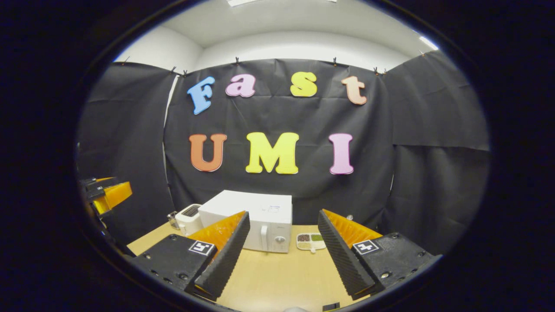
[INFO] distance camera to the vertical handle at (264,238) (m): 0.48
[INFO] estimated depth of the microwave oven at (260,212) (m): 0.55
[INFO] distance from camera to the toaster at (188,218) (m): 0.52
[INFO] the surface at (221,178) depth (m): 0.94
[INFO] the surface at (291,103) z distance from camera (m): 0.87
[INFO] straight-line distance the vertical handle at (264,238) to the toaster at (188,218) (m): 0.39
